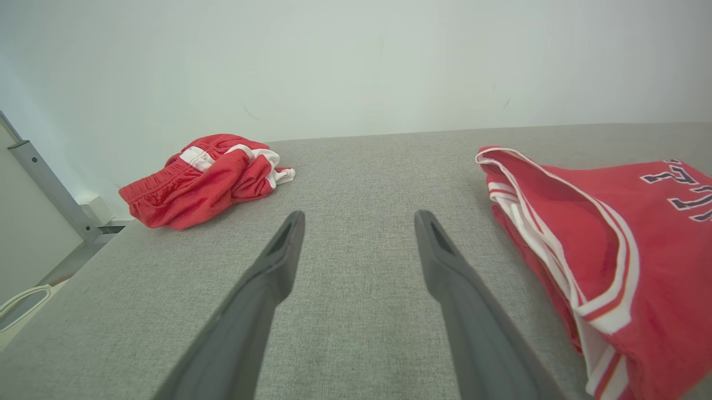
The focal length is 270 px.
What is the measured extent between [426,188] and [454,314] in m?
0.23

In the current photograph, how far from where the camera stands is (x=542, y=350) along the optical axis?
0.533 ft

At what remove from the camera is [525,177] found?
230 millimetres

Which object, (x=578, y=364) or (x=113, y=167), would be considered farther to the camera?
(x=113, y=167)

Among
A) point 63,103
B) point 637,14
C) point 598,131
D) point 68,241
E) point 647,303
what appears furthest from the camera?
point 68,241

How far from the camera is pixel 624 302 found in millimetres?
140

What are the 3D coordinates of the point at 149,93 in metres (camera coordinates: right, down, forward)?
(-0.474, -0.274, 0.600)

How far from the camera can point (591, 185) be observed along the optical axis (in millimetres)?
225

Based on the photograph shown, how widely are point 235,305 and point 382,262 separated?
0.536ft

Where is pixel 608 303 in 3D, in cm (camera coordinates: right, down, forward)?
(13.2, 4.8, 13.7)

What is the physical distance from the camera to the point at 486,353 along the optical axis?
6.1 cm

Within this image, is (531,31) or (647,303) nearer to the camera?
(647,303)

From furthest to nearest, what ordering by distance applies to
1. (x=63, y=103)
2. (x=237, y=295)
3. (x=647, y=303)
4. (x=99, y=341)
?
(x=63, y=103) > (x=99, y=341) > (x=647, y=303) > (x=237, y=295)

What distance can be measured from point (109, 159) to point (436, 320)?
2.982ft

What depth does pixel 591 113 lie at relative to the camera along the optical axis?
0.57 metres

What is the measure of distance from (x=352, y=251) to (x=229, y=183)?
14.8 centimetres

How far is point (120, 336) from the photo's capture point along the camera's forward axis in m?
0.20

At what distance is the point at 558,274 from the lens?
6.63 inches

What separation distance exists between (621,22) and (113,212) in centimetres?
133.3

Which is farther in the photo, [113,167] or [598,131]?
[113,167]

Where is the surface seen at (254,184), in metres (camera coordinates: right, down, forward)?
(-0.113, -0.031, 0.298)

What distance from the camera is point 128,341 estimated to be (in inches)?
7.80

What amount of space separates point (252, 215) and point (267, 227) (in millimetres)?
31
